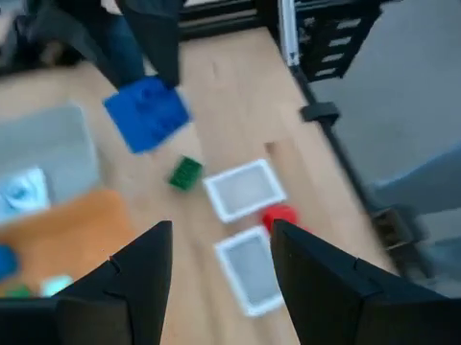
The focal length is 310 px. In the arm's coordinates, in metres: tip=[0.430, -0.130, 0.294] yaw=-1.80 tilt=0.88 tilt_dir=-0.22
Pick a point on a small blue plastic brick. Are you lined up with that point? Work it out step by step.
Small blue plastic brick: pixel (147, 110)
Going straight down, the gripper lands at: (201, 320)
Offset right in the picture ≈ -0.034 m
Offset up in the picture ≈ 0.071 m
Picture right, in the arm's axes = (cos(yaw), sin(yaw)) = (cos(-1.80), sin(-1.80)) = (-0.227, -0.974)
Picture up, in the arm's axes = (-sin(yaw), cos(yaw)) = (0.974, -0.227)
Move = offset right × picture right + offset up × picture up = -0.034 × (-0.227, -0.974) + 0.071 × (0.974, -0.227) = (0.077, 0.017) m
New position = tip + move = (0.430, -0.130) + (0.077, 0.017) = (0.507, -0.113) m
Length of the move = √(0.077² + 0.017²) = 0.079 m
Lined up (within 0.02 m)? 0.079 ≥ 0.02, so no
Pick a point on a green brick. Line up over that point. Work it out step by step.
Green brick: pixel (185, 175)
Going straight down, the gripper lands at: (201, 320)
Offset right in the picture ≈ -0.021 m
Offset up in the picture ≈ 0.178 m
Picture right, in the arm's axes = (cos(yaw), sin(yaw)) = (cos(-1.80), sin(-1.80)) = (-0.227, -0.974)
Picture up, in the arm's axes = (-sin(yaw), cos(yaw)) = (0.974, -0.227)
Move = offset right × picture right + offset up × picture up = -0.021 × (-0.227, -0.974) + 0.178 × (0.974, -0.227) = (0.178, -0.020) m
New position = tip + move = (0.430, -0.130) + (0.178, -0.020) = (0.608, -0.150) m
Length of the move = √(0.178² + (-0.020)²) = 0.179 m
Lined up to begin with (within 0.02 m)? 0.179 ≥ 0.02, so no
